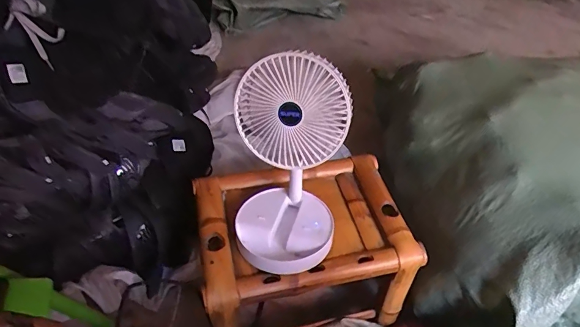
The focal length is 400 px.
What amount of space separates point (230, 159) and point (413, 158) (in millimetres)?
545

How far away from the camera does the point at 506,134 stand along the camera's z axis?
772mm

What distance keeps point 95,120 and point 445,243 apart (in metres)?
0.642

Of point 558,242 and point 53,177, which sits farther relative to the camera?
point 53,177

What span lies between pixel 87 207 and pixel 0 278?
0.199 m

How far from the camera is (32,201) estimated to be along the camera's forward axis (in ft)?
2.221

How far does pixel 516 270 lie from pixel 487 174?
194 millimetres

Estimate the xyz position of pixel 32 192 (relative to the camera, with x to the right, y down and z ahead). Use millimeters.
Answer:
(-419, 47, 659)

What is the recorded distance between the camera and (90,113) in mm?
669

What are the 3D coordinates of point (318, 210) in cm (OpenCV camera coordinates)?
(4.8, 8.0, 68.3)

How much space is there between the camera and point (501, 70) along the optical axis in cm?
92.1

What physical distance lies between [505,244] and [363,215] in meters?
0.235

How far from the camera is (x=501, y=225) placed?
2.166ft

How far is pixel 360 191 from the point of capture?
0.801 metres

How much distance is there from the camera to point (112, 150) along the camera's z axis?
27.77 inches

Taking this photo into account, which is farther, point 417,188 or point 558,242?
point 417,188

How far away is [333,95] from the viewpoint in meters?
0.556

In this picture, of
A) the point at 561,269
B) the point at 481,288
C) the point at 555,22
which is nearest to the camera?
the point at 561,269

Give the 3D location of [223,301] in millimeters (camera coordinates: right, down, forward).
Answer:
(-99, 206, 604)

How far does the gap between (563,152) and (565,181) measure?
7.1cm

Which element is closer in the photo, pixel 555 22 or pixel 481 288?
pixel 481 288

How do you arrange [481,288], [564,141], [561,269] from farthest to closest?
[564,141] → [481,288] → [561,269]

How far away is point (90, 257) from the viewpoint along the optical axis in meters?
0.827
